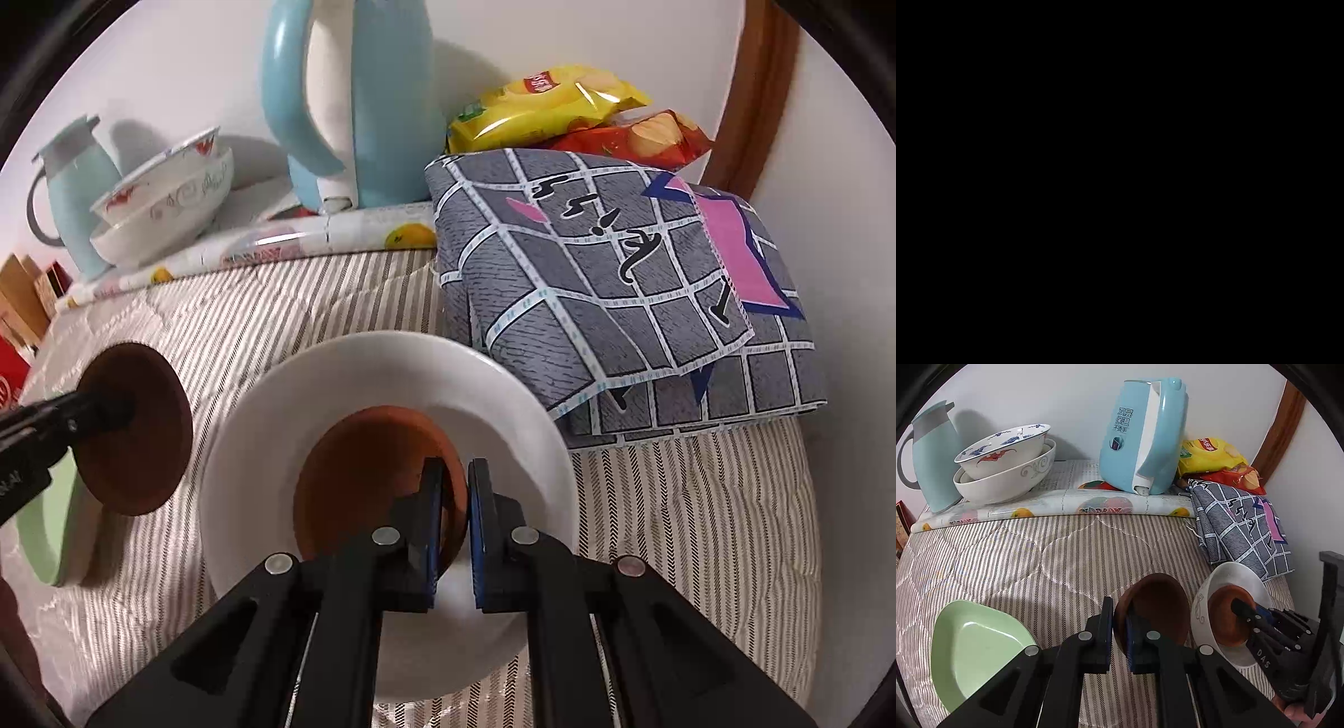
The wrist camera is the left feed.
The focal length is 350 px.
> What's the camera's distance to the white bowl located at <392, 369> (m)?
In this image, the depth of the white bowl located at <392, 369> is roughly 0.13 metres.
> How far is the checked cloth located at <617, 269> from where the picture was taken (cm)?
The checked cloth located at <617, 269> is at a depth of 17 centimetres.
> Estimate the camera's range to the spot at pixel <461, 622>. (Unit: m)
The spot at pixel <461, 622> has a depth from the camera of 0.09 metres.
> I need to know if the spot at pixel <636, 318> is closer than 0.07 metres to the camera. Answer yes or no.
No
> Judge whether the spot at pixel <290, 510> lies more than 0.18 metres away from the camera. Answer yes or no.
No
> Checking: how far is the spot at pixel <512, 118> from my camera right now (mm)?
The spot at pixel <512, 118> is at a depth of 219 millimetres.
